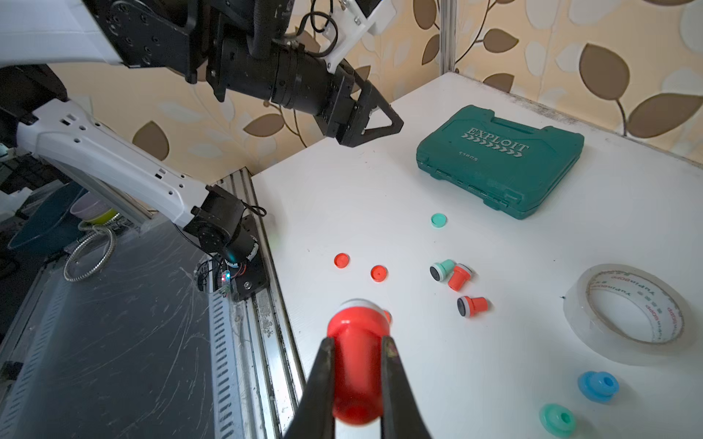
Could you estimate how far the white table at column 417, row 212 is from the camera? In centimeters, please. Round it. Return JSON.
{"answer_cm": 48}
Quick sanity check: the red stamp at column 357, row 323 more than 4 cm out from the camera? Return JSON.
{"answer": true}
How much is the distance from the white table at column 417, row 212 to the spot at column 235, row 167? In centimeters, please. Round it. Return JSON.
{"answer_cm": 57}
Camera-to-spot at column 264, row 133 range? In centimeters, please. Round it. Return JSON.
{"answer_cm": 72}
distance camera the spot at column 235, row 167
In centimeters, please. Round it. Return JSON.
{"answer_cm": 74}
What is the distance between the spot at column 463, row 283 and the red stamp at column 357, row 323, measured point to point? In centimeters, please. Round it. Return JSON.
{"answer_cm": 33}
Compare the depth of the spot at column 583, row 108 and the spot at column 400, row 93. Which is farther? Return JSON.
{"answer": "spot at column 400, row 93"}
Quick one: depth of the spot at column 463, row 283? In centimeters, please. Round it. Return JSON.
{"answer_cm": 38}
